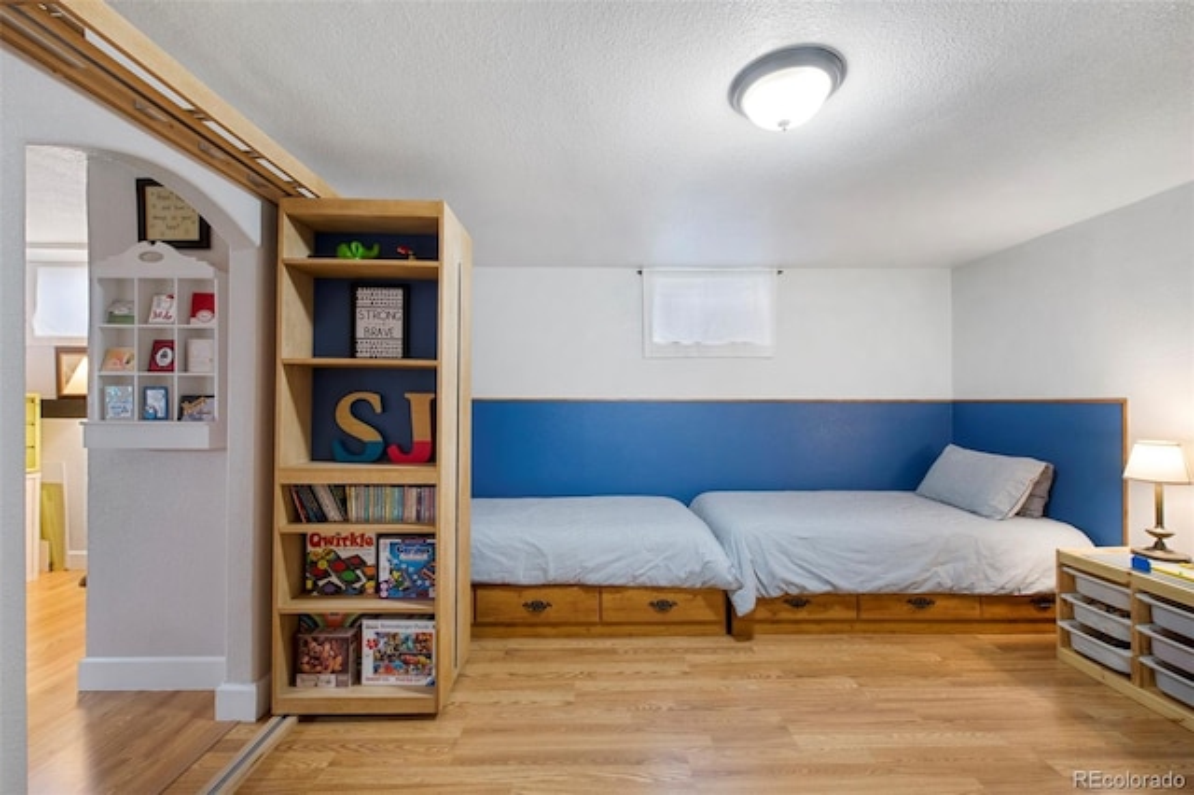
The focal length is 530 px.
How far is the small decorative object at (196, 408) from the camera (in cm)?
229.3
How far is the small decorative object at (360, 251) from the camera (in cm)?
221.9
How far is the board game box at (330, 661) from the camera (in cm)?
216.6
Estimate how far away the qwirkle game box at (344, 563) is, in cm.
221.7
